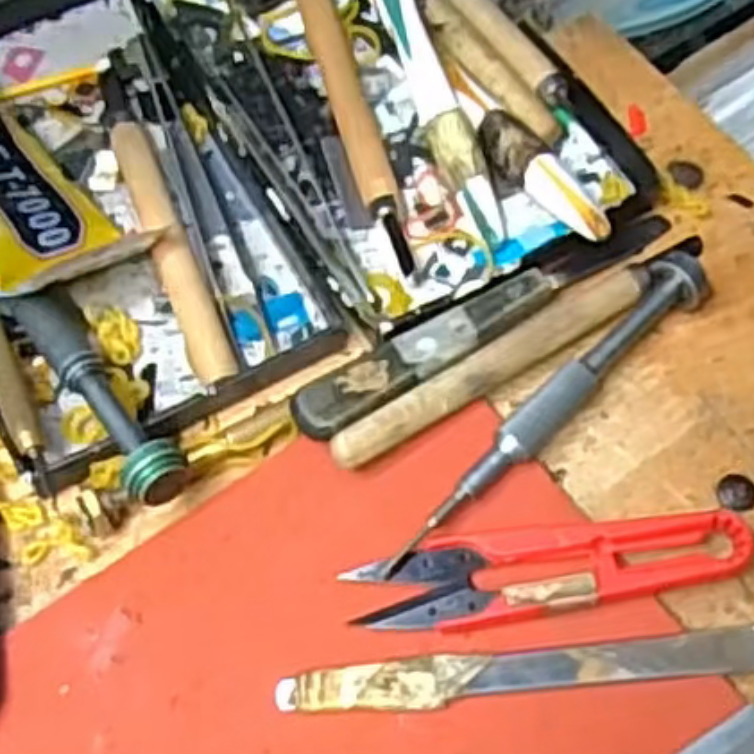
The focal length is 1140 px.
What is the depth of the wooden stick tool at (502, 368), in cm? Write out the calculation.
Opposite edges: (334, 460), (639, 275)
Actual size across the view ≈ 10.1 cm
Size in the image = √((639 − 334)² + (460 − 275)²) = 357 px
Distance = focal length × actual size / size in the image = 1140 × 10.1 / 357 = 32.3 cm
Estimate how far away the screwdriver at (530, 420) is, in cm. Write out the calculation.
Opposite edges: (382, 567), (705, 270)
Actual size across the view ≈ 12.2 cm
Size in the image = √((705 − 382)² + (567 − 270)²) = 439 px
Distance = focal length × actual size / size in the image = 1140 × 12.2 / 439 = 31.7 cm
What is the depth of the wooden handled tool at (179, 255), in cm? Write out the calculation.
Opposite edges: (120, 121), (220, 381)
Actual size across the view ≈ 8.4 cm
Size in the image = √((220 − 120)² + (381 − 121)²) = 279 px
Distance = focal length × actual size / size in the image = 1140 × 8.4 / 279 = 34.3 cm
